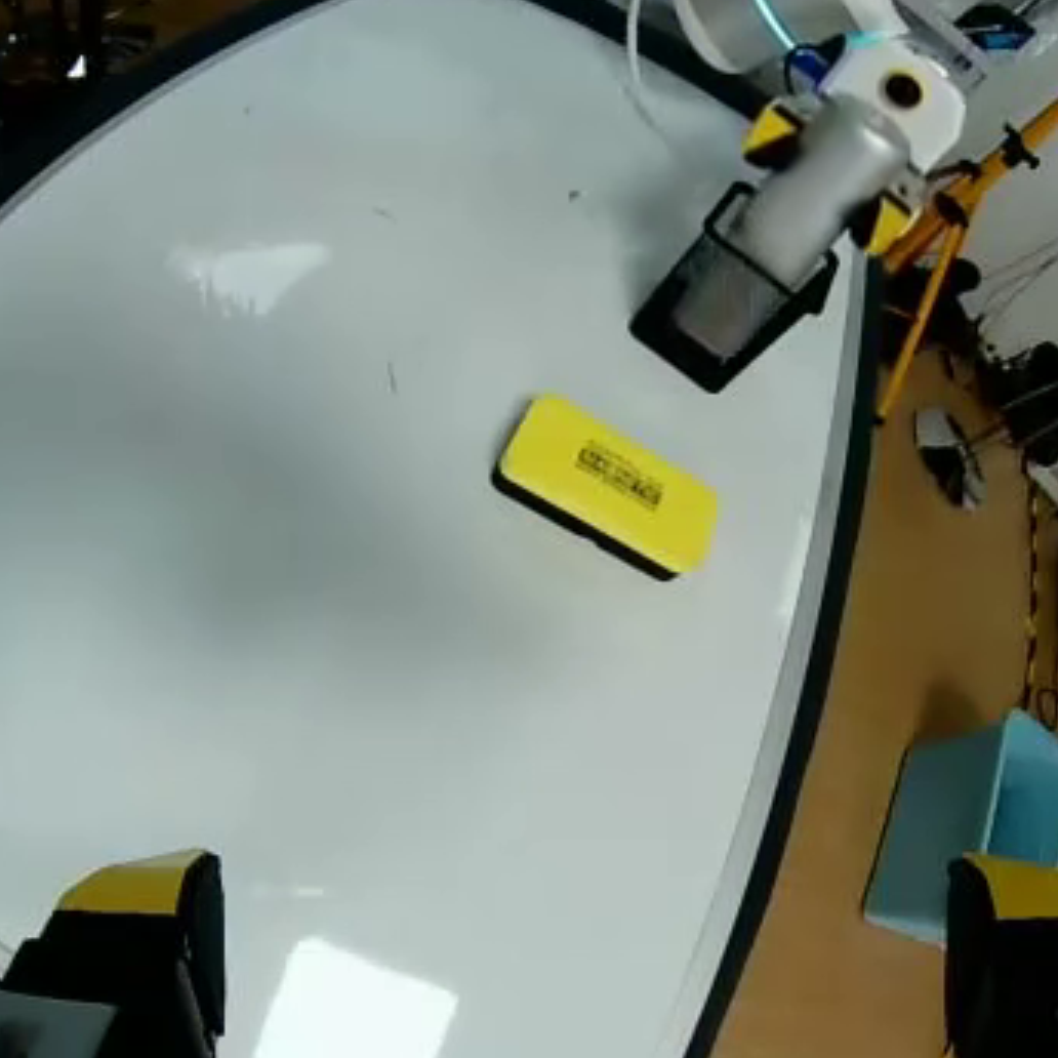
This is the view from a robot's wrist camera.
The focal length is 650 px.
In the real world, how long is the yellow eraser?
A: 108 millimeters
B: 205 millimeters
-> A: 108 millimeters
